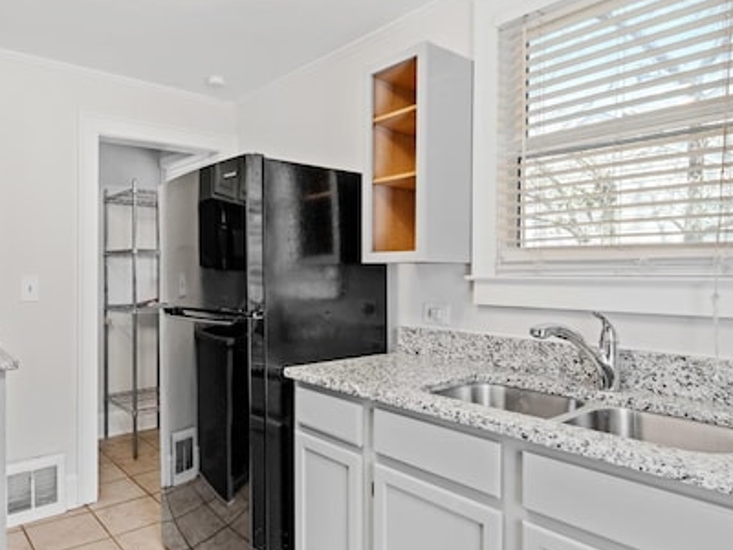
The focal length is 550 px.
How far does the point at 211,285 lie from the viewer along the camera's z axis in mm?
2137

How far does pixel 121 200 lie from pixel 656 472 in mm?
3723

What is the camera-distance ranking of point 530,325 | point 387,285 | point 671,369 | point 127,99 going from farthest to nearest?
1. point 127,99
2. point 387,285
3. point 530,325
4. point 671,369

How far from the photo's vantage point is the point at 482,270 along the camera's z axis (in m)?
2.20

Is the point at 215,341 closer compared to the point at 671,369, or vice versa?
the point at 671,369

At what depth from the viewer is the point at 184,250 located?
7.62ft

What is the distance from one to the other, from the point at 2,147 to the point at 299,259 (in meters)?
1.76

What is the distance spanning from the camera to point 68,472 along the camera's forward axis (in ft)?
9.26

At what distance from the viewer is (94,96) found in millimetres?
2909

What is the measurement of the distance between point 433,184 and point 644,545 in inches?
50.0

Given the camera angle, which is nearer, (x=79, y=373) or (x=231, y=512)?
(x=231, y=512)

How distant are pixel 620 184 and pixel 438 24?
102 cm

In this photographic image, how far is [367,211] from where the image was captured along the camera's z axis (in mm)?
2228

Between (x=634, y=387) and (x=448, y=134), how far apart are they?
105cm

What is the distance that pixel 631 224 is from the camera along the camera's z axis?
190 cm

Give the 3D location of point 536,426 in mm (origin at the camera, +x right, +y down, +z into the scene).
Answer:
(395, 361, 1402)

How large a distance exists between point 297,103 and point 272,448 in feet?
6.23

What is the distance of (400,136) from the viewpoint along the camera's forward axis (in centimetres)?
232

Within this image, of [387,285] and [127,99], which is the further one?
[127,99]

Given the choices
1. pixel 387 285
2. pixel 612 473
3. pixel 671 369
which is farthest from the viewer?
pixel 387 285

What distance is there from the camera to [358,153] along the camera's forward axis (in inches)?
107

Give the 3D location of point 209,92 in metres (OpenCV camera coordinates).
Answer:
(-1.00, -1.16, 3.36)

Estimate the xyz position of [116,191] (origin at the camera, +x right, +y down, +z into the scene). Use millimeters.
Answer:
(-1849, -617, 3826)
